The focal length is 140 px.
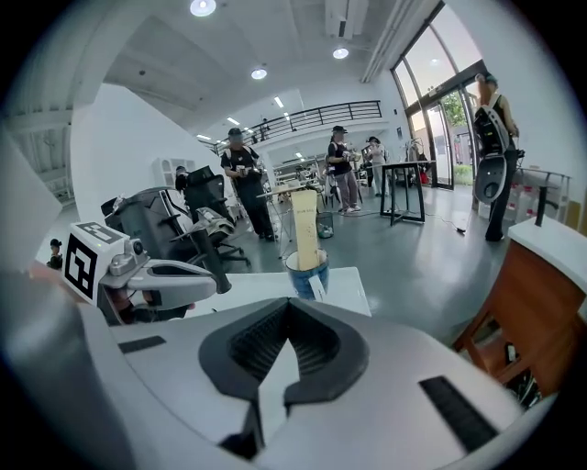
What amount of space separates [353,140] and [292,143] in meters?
2.63

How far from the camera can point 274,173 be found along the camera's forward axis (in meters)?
5.37

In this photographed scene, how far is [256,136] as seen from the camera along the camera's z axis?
16.977 ft

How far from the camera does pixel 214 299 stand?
1.012ft

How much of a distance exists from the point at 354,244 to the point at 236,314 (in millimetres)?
1439

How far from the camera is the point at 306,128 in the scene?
4.78 meters

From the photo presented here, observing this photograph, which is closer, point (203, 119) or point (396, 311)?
point (396, 311)

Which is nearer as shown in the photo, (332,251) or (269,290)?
(269,290)

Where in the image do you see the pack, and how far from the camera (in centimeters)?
[304,229], 24.9 centimeters

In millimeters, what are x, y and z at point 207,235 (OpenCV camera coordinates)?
(-208, 8, 309)

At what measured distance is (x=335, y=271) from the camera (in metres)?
0.32

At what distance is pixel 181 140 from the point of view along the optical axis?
7.855 feet

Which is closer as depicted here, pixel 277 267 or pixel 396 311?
pixel 396 311

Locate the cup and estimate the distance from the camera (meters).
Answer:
(305, 274), 0.209 meters

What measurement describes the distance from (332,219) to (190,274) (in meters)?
1.58

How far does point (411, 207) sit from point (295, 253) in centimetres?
252.4

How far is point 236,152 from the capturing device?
1632 millimetres

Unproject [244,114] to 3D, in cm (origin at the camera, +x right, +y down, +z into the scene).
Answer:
(-220.1, -537.5, 501.0)

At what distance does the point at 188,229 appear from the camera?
4.436 feet
